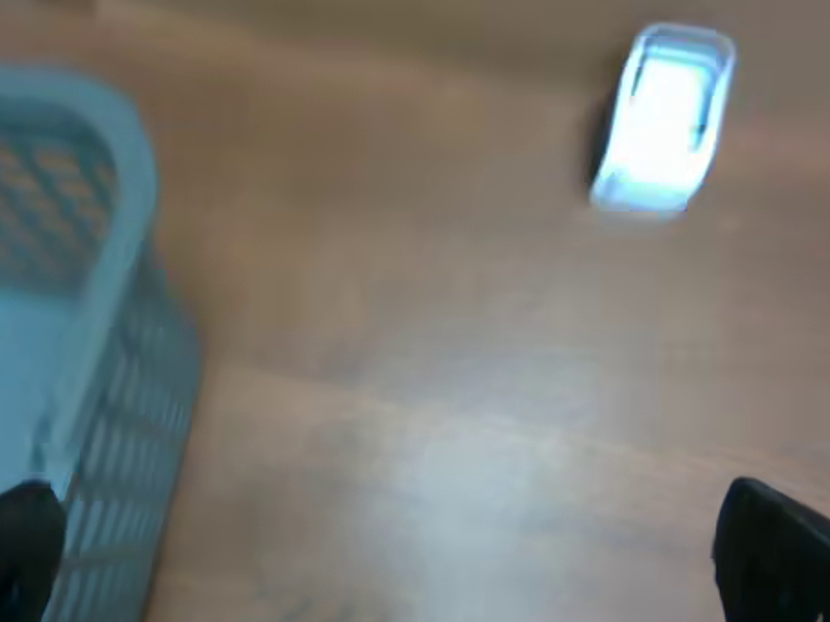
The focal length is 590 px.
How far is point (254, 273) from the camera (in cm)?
54.4
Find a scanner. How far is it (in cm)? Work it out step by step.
Pixel: (664, 118)
Endpoints: (642, 212), (690, 28)
Apparent span = √((690 − 642)² + (212 − 28)²) = 190 px
True span ≈ 16.7 cm
Depth = focal length × true span / apparent span = 590 × 16.7 / 190 = 51.9 cm
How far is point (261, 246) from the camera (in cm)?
55.4
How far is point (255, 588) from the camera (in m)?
0.451
